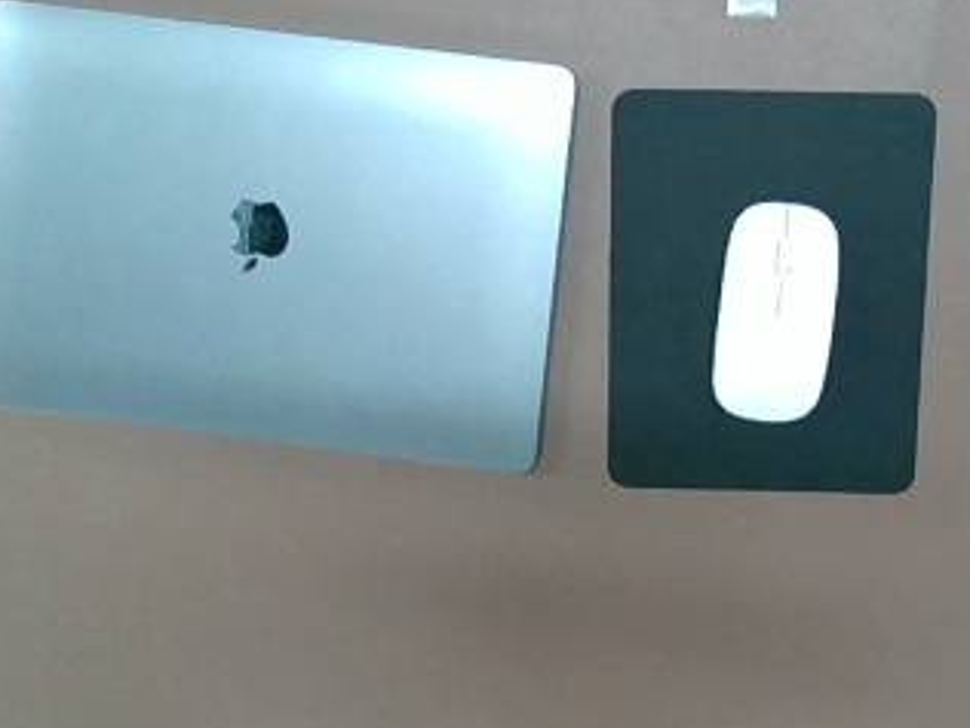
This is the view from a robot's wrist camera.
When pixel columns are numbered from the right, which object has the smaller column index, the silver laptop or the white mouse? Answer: the white mouse
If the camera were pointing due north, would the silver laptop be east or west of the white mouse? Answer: west
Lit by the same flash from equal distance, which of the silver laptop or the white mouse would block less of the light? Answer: the white mouse
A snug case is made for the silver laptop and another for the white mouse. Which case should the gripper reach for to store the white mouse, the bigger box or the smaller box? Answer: the smaller box
